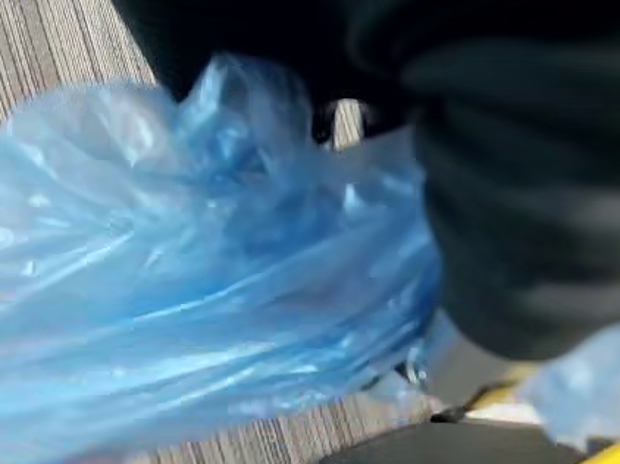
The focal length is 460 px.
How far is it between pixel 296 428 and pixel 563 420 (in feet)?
2.17

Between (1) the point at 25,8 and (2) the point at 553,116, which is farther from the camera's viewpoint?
(1) the point at 25,8

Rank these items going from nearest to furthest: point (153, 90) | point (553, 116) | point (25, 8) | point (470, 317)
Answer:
1. point (553, 116)
2. point (470, 317)
3. point (153, 90)
4. point (25, 8)

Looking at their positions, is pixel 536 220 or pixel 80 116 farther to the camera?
pixel 80 116

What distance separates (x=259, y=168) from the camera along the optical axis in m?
0.09

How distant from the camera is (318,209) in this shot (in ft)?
0.30

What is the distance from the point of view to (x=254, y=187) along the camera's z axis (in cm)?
9.1

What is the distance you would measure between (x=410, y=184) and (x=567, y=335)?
42 millimetres

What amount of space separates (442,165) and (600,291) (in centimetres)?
2.8

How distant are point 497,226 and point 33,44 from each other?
0.73 m

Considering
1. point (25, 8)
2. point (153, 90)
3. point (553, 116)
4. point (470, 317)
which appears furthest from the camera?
point (25, 8)

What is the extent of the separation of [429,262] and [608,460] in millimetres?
426

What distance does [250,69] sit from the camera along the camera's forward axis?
87 mm

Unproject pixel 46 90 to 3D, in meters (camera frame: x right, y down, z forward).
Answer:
(-0.315, -0.166, 0.649)

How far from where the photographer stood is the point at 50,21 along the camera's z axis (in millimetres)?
671

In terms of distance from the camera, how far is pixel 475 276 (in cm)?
6.9

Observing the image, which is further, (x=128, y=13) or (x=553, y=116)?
(x=128, y=13)

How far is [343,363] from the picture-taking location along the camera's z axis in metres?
0.10

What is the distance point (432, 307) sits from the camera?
3.73 inches

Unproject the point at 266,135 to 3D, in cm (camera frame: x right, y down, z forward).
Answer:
(-0.7, -1.7, 9.0)

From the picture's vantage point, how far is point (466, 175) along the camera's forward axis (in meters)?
0.06

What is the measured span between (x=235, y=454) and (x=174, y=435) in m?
0.59

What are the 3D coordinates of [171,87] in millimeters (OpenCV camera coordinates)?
(-25, -26, 95)
